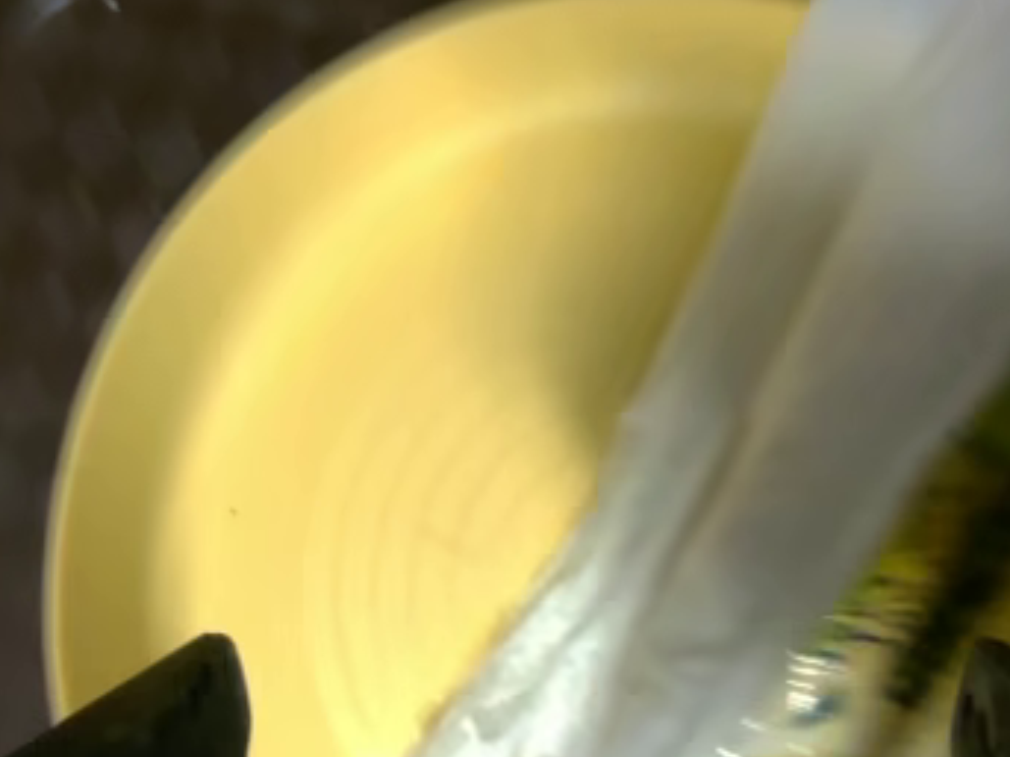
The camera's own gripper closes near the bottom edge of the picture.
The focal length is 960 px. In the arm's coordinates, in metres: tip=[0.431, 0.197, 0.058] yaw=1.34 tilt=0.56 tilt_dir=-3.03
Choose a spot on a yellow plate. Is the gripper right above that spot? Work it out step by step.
Yellow plate: at (398, 301)
Spot straight below the gripper: (661, 630)
Offset right in the image: about -0.046 m
Offset up in the image: about 0.053 m
Image right, in the arm's axes = (cos(yaw), sin(yaw)) = (cos(1.34), sin(1.34)) = (0.229, 0.973)
Image up, in the arm's axes = (-sin(yaw), cos(yaw)) = (-0.973, 0.229)
Move = offset right * image right + offset up * image up = -0.046 * (0.229, 0.973) + 0.053 * (-0.973, 0.229) = (-0.062, -0.033) m
Target = tip + move = (0.431, 0.197) + (-0.062, -0.033) = (0.369, 0.164) m
Length of the move = sqrt((-0.062)^2 + (-0.033)^2) = 0.070 m
Lined up (within 0.02 m)? 0.070 >= 0.02, so no
